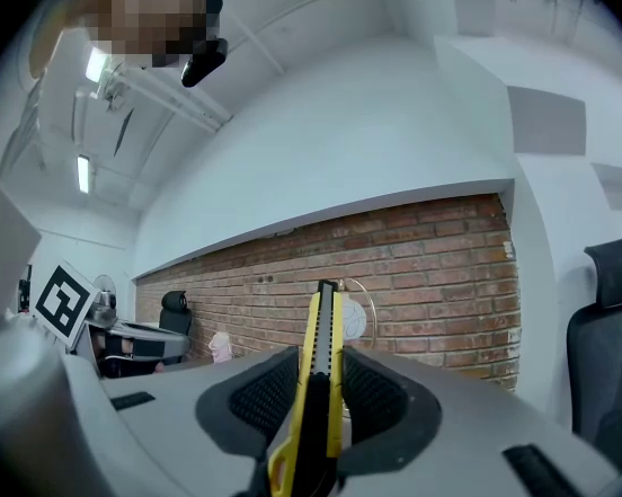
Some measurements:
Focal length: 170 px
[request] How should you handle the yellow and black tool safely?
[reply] Keep a firm grip on its handle and keep the blade end pointed away from people.
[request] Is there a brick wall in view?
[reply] Yes, there is.
[request] please estimate depth for the surface at x=325, y=307
[reply] About 129 mm from the camera.
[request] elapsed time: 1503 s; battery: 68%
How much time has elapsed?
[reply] 1503 s
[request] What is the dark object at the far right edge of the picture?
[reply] An office chair
[request] Ranking the knife seen at x=317, y=390 and the surface at x=260, y=142 by distance from the camera, which comes out farther?
[reply] I'd go with the surface at x=260, y=142.
